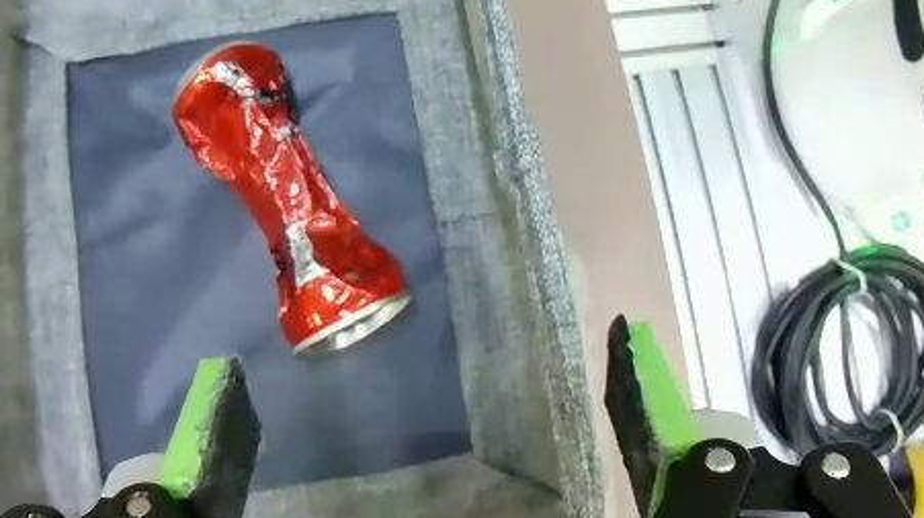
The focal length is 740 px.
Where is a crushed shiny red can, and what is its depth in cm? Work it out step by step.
Position in the image: (236, 109)
Edge pixels: (213, 52), (361, 337)
Size in pixels = √((361 − 213)² + (337 − 52)²) = 321 px
Real size ≈ 12.7 cm
Distance from the camera = focal length × real size ÷ size in pixels = 740 × 12.7 ÷ 321 = 29.3 cm
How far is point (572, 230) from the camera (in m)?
0.327
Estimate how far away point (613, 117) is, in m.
0.341
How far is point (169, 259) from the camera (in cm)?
31.2
